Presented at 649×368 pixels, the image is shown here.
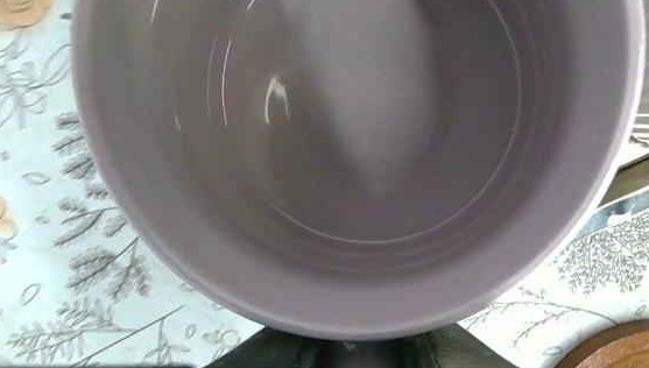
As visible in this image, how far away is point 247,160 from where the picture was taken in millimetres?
129

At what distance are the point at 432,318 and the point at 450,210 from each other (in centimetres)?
4.2

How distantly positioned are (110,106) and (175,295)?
14.6cm

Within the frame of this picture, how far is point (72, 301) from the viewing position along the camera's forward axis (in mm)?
227

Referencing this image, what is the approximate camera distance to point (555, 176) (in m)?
0.08

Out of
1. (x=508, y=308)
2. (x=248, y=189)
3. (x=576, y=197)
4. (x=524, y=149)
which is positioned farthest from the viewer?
(x=508, y=308)

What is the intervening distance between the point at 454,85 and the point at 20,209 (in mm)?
191

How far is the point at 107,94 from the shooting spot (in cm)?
9.4

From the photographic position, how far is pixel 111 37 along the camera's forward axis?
96 mm

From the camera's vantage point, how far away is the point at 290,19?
0.13 metres

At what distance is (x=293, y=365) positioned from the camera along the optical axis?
0.257 ft

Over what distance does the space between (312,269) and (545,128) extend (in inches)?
2.14

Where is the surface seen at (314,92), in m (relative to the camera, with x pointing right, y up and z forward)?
(-0.002, 0.023, 0.132)

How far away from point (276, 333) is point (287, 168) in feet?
0.17

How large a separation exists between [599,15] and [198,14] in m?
0.08

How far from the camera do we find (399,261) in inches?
4.17

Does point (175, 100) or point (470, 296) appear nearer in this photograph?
point (470, 296)

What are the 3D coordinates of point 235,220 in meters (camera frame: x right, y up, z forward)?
(-0.019, -0.008, 0.112)

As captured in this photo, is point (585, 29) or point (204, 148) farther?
point (204, 148)

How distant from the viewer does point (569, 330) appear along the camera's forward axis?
0.21m

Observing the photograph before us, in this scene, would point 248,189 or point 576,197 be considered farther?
point 248,189

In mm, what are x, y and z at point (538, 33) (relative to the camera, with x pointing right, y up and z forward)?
(44, 31, 100)

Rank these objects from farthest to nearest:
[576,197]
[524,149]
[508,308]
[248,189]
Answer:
[508,308] > [248,189] > [524,149] > [576,197]
